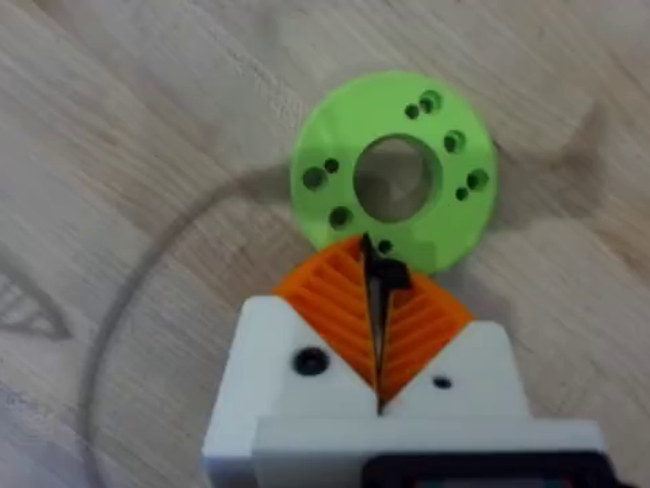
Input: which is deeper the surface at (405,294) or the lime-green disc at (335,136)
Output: The farther one is the lime-green disc at (335,136).
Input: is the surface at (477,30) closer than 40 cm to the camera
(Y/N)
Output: Y
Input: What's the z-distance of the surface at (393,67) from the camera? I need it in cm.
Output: The depth is 21.8 cm.
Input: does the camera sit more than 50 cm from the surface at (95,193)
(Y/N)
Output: N
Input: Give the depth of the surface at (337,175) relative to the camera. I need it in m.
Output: Around 0.204 m.
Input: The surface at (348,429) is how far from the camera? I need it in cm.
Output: 11.2 cm.
